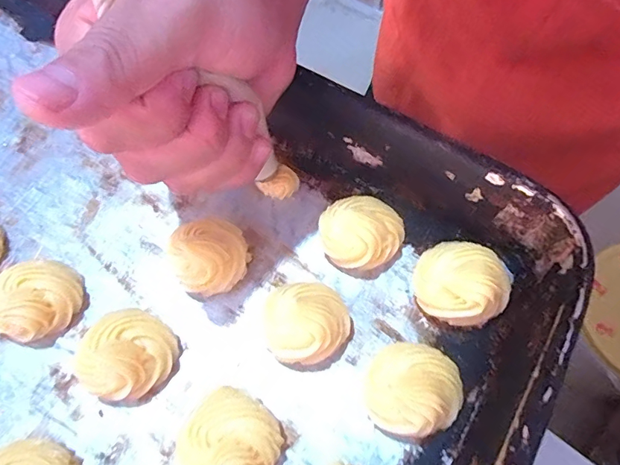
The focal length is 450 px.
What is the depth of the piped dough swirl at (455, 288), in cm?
21.0
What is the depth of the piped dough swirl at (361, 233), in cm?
22.5
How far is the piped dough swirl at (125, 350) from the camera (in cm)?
20.3
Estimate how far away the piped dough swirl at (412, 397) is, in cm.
19.1
